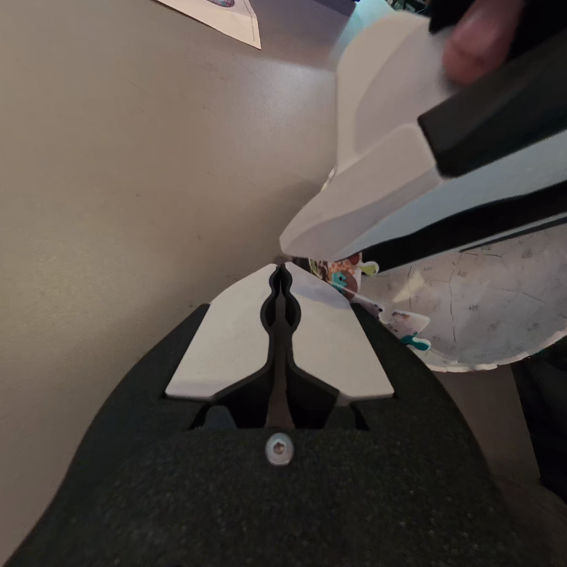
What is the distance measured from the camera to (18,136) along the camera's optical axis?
0.363 ft

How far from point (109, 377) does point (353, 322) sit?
0.351ft

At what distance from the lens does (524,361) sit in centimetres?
29.9

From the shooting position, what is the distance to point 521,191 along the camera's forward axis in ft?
0.187

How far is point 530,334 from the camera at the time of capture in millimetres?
103

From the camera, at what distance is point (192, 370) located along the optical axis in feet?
0.228

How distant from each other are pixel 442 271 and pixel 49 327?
0.227 m

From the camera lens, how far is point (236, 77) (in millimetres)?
191

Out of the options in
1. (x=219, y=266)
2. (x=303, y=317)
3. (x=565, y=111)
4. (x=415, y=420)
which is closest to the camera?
(x=565, y=111)

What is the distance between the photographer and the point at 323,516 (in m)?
0.041

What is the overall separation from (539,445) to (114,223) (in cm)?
47.3

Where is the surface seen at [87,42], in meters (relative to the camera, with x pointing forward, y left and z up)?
(0.138, 0.113, 0.140)

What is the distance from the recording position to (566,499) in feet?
0.805

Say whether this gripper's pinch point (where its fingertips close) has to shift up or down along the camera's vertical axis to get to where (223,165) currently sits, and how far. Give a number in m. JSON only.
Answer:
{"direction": "up", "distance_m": 0.071}

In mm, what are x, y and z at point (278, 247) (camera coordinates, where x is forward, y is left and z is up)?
(169, 4, 25)

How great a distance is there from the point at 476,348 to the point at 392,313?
0.063m

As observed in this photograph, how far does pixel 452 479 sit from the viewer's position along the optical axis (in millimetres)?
48

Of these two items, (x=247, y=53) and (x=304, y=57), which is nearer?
(x=247, y=53)

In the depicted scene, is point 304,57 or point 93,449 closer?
point 93,449

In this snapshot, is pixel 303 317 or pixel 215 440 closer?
pixel 215 440

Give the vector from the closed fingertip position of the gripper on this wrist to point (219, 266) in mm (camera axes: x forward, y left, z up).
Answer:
(0, 37, 0)

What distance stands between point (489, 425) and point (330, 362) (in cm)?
28.7

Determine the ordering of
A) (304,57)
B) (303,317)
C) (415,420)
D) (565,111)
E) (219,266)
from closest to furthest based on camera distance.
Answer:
(565,111) → (415,420) → (303,317) → (219,266) → (304,57)

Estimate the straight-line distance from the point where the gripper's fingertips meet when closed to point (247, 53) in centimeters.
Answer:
20.0

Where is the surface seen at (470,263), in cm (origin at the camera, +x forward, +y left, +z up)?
(16.0, -12.6, 1.3)

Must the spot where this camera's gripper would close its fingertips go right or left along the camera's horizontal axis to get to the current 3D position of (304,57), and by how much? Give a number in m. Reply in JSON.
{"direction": "right", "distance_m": 0.023}

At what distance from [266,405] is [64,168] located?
0.160 metres
